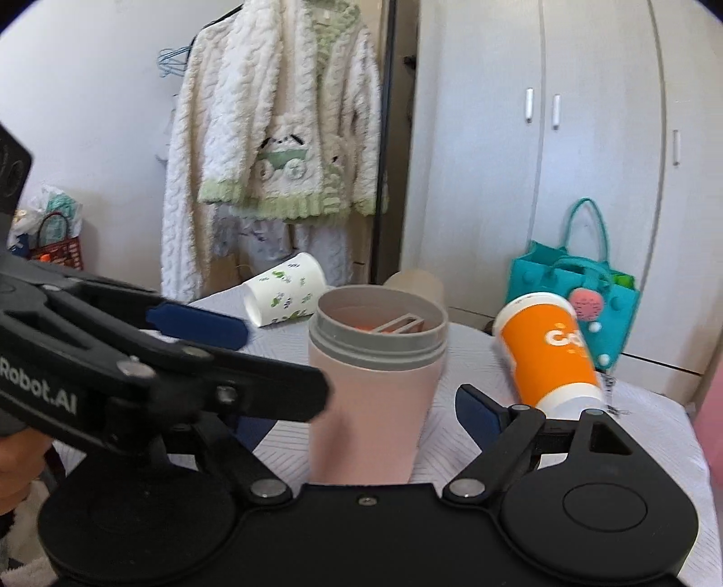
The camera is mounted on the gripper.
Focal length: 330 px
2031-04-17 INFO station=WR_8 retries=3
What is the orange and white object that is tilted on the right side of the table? It is a cup.
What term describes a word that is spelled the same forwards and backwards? Such a word is called a palindrome.
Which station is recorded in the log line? The station recorded is WR_8.
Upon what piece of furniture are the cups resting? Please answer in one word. Table
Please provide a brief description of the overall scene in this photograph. A black robotic gripper is positioned around a pink container with a grey rim on a light-coloured table, with several cups lying or standing nearby. Behind the table, fluffy white garments hang from a rack, and a teal bag is visible in front of pale cabinets.
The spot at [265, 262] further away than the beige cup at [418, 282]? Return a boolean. true
